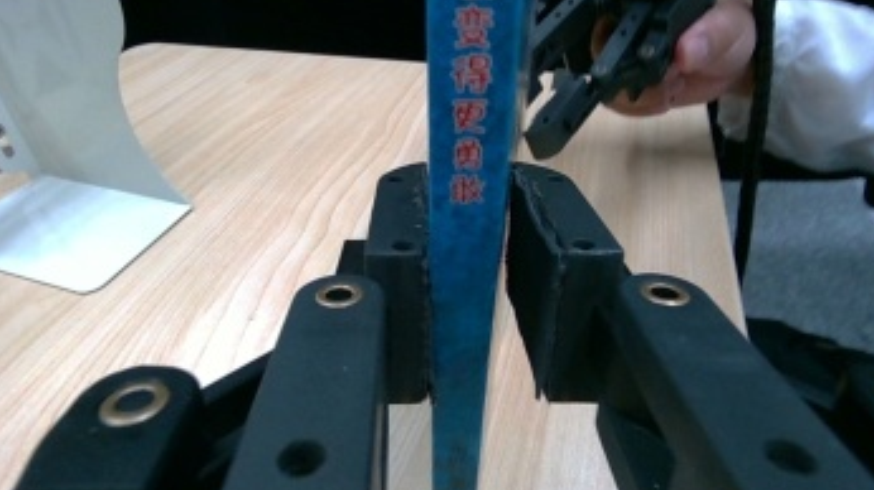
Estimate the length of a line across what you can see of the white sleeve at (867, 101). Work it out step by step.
Real size: about 10.3 cm
Opposite edges: (867, 8), (867, 173)
Size in the image = 173 - 8 = 165 px
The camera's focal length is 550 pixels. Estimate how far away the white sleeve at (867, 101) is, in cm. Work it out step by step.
Depth = focal length * real size / size in the image = 550 * 10.3 / 165 = 34.3 cm
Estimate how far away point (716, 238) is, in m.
0.317
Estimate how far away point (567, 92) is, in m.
0.259
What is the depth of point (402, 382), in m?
0.088
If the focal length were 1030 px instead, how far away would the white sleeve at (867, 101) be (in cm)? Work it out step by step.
Depth = focal length * real size / size in the image = 1030 * 10.3 / 165 = 64.3 cm
